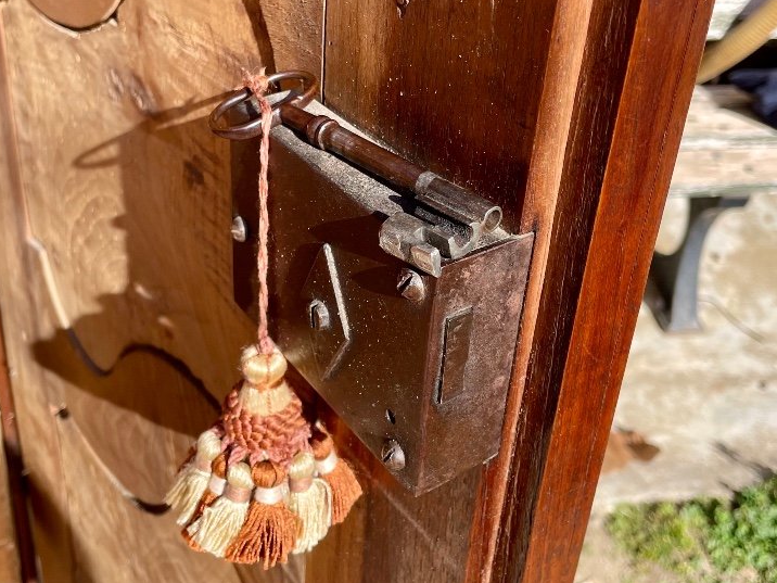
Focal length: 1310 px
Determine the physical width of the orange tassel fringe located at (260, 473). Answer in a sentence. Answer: The width across the orange tassel fringe located at (260, 473) works out to 8 cm.
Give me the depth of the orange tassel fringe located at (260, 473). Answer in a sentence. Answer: Looking through the camera, the orange tassel fringe located at (260, 473) is about 58 cm away.
